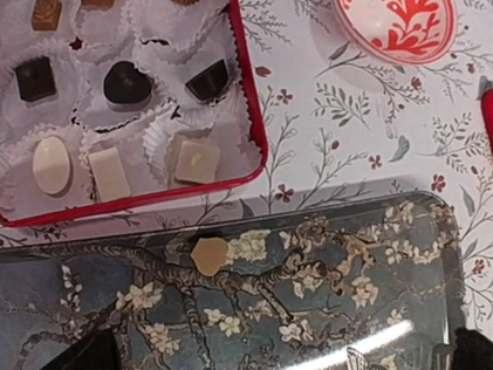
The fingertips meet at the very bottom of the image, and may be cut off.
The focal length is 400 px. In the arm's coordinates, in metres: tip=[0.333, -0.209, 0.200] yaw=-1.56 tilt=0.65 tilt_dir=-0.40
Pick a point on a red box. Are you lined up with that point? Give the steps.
Red box: at (246, 104)
Spot straight below the gripper: (208, 268)
Error right in the picture ≈ 0.023 m
Error up in the picture ≈ 0.111 m
Picture right, in the arm's axes = (cos(yaw), sin(yaw)) = (cos(-1.56), sin(-1.56)) = (0.011, -1.000)
Picture up, in the arm's axes = (-sin(yaw), cos(yaw)) = (1.000, 0.011)
Move = error right · picture right + error up · picture up = 0.023 · (0.011, -1.000) + 0.111 · (1.000, 0.011) = (0.111, -0.022) m
Goal = tip + move = (0.333, -0.209) + (0.111, -0.022) = (0.444, -0.231) m
Distance to move = √(0.111² + (-0.022)²) = 0.113 m
Lined up (within 0.02 m)? 0.113 ≥ 0.02, so no
